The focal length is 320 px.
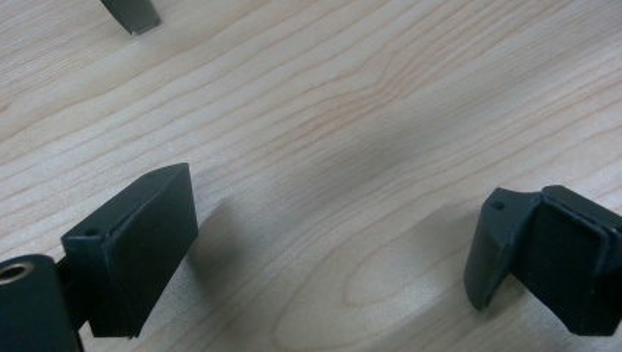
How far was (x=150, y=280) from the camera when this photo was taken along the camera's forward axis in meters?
0.07

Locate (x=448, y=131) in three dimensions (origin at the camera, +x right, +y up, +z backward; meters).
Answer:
(0.053, 0.018, -0.123)

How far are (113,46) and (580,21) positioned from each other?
210mm

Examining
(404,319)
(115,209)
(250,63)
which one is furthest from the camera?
(250,63)

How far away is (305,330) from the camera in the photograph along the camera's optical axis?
0.10 metres

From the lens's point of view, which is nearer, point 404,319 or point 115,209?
point 115,209

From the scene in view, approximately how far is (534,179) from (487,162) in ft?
0.06

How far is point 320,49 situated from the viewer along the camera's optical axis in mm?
140

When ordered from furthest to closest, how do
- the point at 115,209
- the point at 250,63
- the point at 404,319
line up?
the point at 250,63, the point at 404,319, the point at 115,209

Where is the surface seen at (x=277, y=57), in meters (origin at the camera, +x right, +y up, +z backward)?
(-0.015, 0.052, -0.140)

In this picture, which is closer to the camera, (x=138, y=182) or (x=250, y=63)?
(x=138, y=182)

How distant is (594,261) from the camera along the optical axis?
61 millimetres

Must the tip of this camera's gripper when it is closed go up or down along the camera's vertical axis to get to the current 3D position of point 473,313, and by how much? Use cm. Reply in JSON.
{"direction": "down", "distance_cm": 3.6}

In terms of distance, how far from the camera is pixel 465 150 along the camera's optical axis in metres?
0.12

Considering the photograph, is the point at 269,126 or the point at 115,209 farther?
the point at 269,126

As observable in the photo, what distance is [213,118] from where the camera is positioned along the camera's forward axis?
0.13 meters

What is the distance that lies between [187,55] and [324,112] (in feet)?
0.23

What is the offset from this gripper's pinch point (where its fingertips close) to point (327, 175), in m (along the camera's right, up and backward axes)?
(-0.003, 0.008, -0.006)

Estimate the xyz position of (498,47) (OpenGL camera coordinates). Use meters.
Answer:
(0.080, 0.055, -0.136)

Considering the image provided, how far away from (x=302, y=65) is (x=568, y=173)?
0.362ft

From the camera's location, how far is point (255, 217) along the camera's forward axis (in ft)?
0.38

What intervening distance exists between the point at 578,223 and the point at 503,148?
6.2 centimetres

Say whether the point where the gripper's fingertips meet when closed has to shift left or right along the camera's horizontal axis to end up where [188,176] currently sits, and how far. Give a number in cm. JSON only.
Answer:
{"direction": "left", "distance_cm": 4.4}

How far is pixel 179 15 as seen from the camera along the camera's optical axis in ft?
0.50

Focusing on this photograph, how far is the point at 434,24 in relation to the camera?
14.2cm

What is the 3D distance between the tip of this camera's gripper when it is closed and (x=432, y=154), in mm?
40

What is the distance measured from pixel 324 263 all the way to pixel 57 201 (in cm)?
10.5
